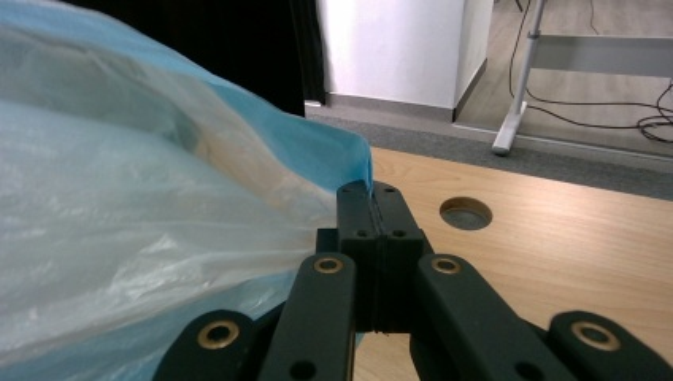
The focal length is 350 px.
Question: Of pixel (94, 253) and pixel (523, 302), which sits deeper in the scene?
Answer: pixel (523, 302)

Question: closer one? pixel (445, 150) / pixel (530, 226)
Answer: pixel (530, 226)

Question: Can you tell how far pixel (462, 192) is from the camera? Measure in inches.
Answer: 14.3

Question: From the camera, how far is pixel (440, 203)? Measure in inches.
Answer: 13.9

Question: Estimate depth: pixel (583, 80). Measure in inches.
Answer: 75.9

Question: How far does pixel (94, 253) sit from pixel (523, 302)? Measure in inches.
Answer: 10.8

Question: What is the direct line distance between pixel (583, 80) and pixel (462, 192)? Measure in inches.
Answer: 82.8

